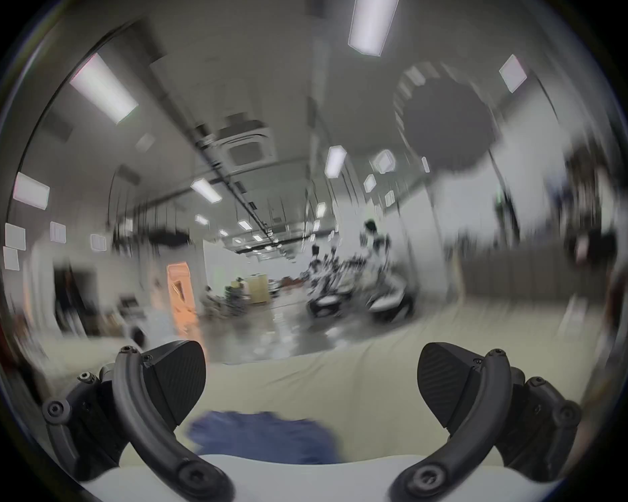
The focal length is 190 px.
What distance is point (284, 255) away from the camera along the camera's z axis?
7.097 m

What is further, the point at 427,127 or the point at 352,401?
the point at 427,127

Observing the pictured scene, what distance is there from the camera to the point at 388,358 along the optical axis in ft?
2.863

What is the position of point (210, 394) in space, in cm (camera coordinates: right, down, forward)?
(-46.3, 65.0, 60.9)

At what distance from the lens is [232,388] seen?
69.4 cm

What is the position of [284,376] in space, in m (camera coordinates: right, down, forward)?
(-0.152, 0.646, 0.828)

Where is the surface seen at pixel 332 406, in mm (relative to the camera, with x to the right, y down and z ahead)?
(68, 567, 536)

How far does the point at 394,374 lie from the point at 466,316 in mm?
828

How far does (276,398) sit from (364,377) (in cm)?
39.9

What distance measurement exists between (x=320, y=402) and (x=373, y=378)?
10.78 inches

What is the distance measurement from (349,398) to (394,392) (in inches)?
6.99

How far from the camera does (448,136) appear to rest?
101.5cm

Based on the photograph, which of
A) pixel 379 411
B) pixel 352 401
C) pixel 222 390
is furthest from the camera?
pixel 222 390

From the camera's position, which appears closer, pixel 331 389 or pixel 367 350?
pixel 331 389

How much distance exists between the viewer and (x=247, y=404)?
1.839 feet

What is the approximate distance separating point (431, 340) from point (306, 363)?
77.7 cm

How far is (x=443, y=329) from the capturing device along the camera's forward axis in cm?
104.8

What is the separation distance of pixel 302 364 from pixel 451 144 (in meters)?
1.835

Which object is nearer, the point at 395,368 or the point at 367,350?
the point at 395,368

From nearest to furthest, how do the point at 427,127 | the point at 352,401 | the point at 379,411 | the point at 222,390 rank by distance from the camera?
the point at 379,411
the point at 352,401
the point at 222,390
the point at 427,127

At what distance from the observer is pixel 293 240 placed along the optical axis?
23.433ft

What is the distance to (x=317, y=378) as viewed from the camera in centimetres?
78.4

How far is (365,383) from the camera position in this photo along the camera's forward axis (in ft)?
2.201
